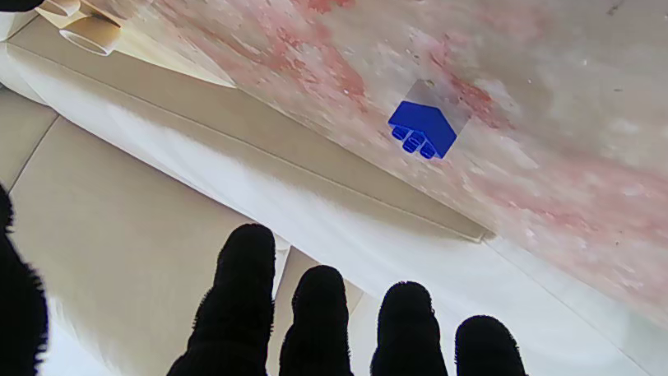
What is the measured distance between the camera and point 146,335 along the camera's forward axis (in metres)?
0.481

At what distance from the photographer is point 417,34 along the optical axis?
22.4 centimetres

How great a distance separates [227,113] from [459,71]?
0.353m

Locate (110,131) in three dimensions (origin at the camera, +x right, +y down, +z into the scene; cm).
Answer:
(-27.7, -7.1, 53.0)

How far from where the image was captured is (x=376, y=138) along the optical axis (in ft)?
1.319

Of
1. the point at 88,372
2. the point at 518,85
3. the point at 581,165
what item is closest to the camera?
the point at 518,85

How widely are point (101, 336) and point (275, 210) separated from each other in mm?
242

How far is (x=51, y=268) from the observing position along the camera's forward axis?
0.514 m

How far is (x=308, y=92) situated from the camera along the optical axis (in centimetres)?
39.8

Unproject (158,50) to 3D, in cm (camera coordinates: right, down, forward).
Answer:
(-23.5, -18.4, 57.8)

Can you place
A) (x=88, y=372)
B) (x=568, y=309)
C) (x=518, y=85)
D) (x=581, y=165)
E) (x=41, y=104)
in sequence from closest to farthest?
(x=518, y=85)
(x=581, y=165)
(x=568, y=309)
(x=88, y=372)
(x=41, y=104)

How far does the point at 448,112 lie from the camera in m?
0.277

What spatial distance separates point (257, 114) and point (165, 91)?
0.130 m

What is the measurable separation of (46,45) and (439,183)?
0.596 metres

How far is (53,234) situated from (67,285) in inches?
2.74

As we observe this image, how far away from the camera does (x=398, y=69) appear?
10.46 inches

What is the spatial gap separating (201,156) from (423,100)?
307 mm

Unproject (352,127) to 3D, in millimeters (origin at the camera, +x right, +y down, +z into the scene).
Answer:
(16, -55, 411)

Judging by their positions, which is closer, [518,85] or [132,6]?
[518,85]

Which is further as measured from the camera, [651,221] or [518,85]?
[651,221]

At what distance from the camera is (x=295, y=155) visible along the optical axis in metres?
0.504

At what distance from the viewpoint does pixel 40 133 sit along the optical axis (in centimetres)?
58.4
